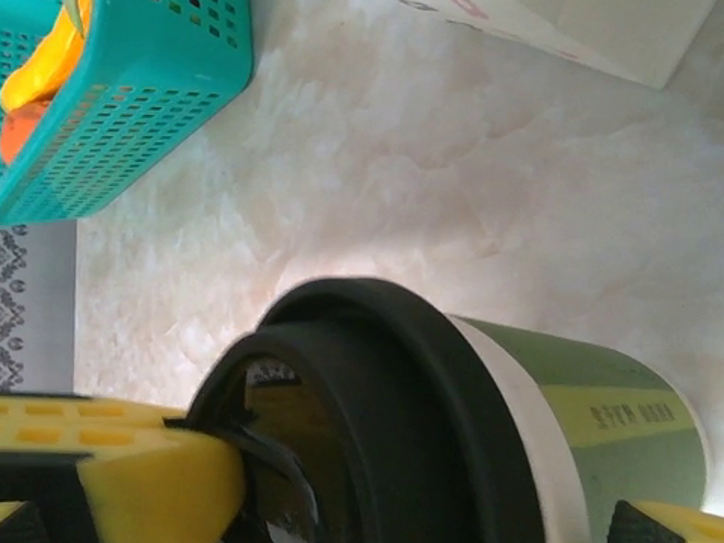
Give me the range from the camera to the cup seen at column 597, row 422. Tell me briefly. Answer: Around 11.8 cm.
Please compare the point at column 469, row 168 and the point at column 686, row 336 and say which is nearer to the camera. Tell me briefly. Answer: Going with the point at column 686, row 336.
Estimate depth: the point at column 466, row 34. Tell me briefly. Answer: About 24.3 cm from the camera.
